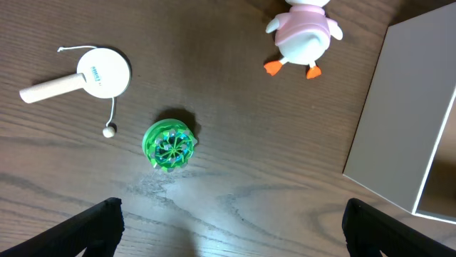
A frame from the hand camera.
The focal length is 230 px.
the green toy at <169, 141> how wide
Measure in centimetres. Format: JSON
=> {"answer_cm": 4.8}
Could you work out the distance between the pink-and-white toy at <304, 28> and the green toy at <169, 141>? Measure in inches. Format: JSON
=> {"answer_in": 6.6}
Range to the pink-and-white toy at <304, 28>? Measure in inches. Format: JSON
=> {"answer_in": 8.5}
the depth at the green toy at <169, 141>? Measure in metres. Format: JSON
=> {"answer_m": 0.229}
